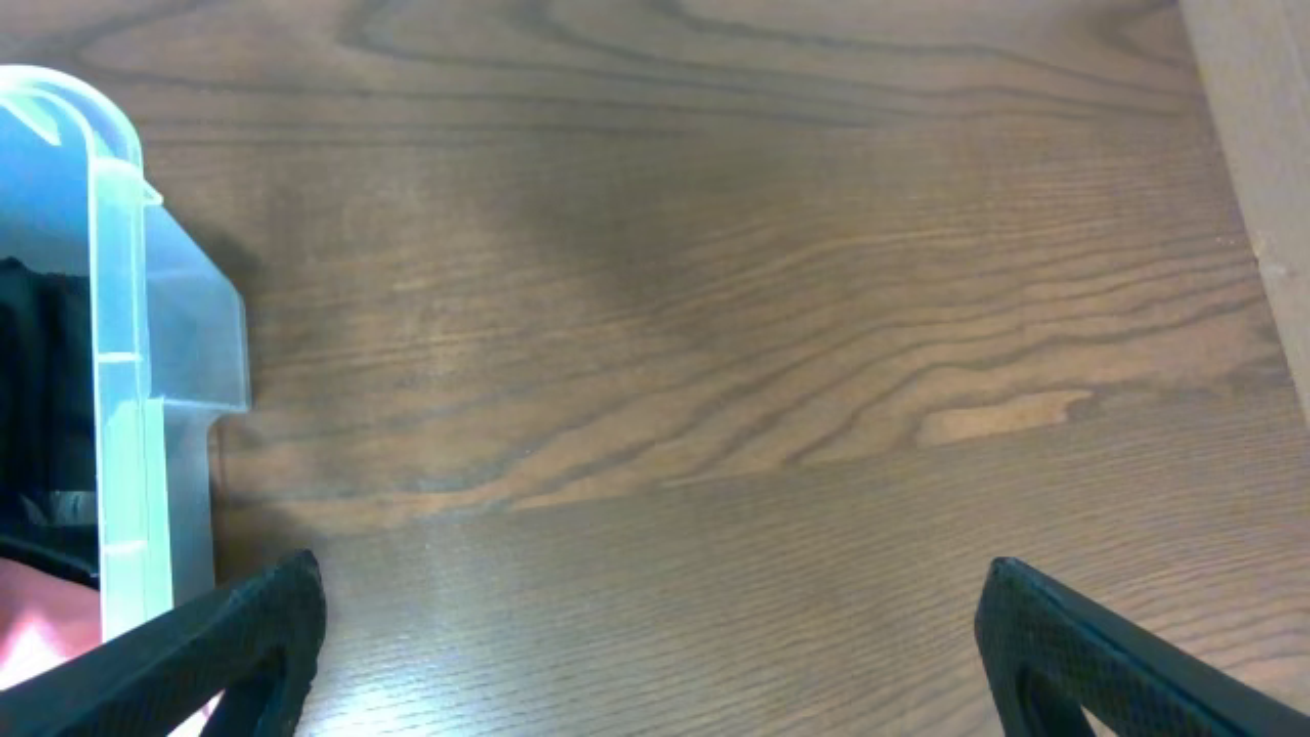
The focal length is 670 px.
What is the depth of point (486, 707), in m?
0.304
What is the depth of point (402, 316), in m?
0.328
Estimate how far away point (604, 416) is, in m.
0.339
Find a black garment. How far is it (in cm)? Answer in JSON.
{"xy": [48, 385], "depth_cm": 28.5}
